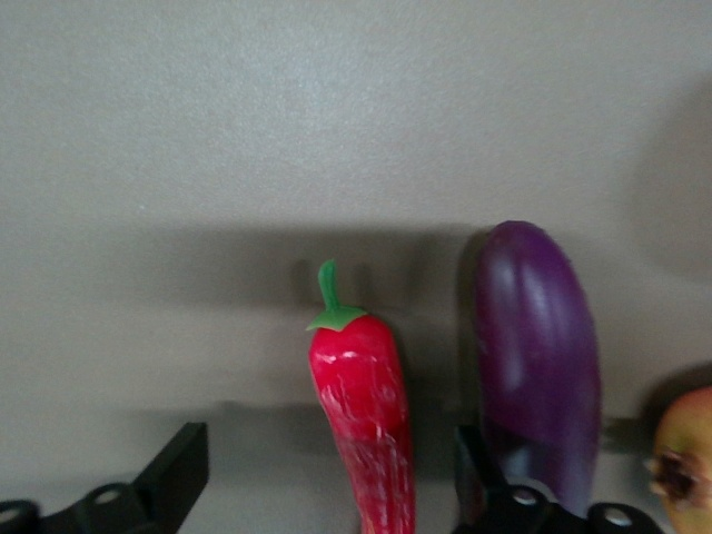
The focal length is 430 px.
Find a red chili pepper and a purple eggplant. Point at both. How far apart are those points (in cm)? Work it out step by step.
Red chili pepper: pixel (362, 389), depth ≈ 14.6 cm
Purple eggplant: pixel (540, 368), depth ≈ 13.5 cm
Offset in the image plane ≈ 5.7 cm
Depth offset = 14.6 - 13.5 = 1.1 cm
Distance = √(offset in the image plane² + depth offset²) = √(5.7² + 1.1²) = 5.8 cm
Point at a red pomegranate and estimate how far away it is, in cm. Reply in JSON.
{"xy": [681, 461], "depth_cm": 15.0}
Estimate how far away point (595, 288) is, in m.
0.169
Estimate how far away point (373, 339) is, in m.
0.149
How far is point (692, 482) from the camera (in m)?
0.146
